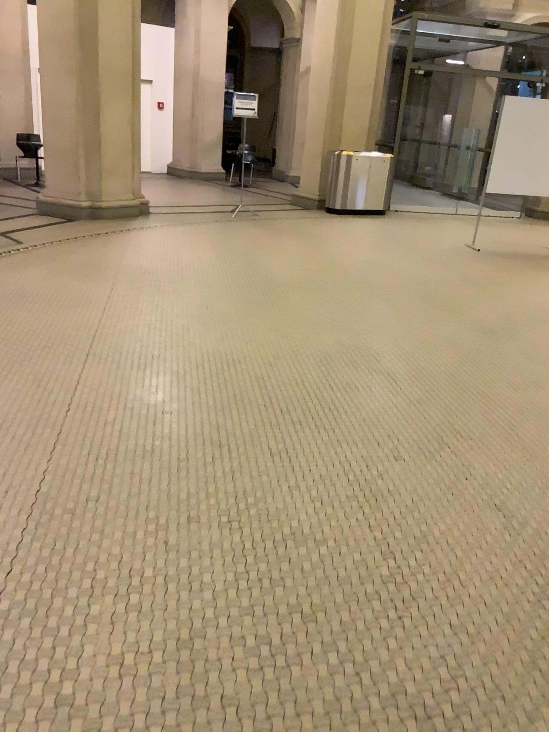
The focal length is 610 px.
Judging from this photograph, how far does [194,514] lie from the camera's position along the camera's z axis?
238cm

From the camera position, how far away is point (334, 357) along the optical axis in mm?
4082

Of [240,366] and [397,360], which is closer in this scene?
[240,366]

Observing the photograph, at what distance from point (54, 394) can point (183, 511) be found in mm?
1247

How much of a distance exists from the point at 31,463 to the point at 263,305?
8.82 feet

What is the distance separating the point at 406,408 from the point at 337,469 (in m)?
0.82

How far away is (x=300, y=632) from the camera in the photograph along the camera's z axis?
6.14ft

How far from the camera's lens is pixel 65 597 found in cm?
192

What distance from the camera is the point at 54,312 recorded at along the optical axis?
4.48 meters

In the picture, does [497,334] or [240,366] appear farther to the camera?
[497,334]

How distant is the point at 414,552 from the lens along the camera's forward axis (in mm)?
2271

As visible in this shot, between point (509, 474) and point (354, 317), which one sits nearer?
point (509, 474)

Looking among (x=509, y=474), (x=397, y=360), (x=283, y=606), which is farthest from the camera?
(x=397, y=360)

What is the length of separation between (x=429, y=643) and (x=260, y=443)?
1.29 meters

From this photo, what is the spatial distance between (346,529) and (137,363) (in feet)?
6.12

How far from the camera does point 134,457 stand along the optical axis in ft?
8.93

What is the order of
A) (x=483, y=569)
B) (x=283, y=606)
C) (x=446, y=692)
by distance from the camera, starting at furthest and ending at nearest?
1. (x=483, y=569)
2. (x=283, y=606)
3. (x=446, y=692)

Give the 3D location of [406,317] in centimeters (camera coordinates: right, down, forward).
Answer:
(109, -33, 499)

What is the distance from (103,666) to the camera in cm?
170

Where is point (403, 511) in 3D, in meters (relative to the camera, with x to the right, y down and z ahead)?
(0.53, 0.63, 2.50)

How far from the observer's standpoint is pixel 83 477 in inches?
100

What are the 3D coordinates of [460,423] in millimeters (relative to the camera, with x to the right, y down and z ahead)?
(1020, 356, 3316)

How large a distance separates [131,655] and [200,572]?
39 centimetres
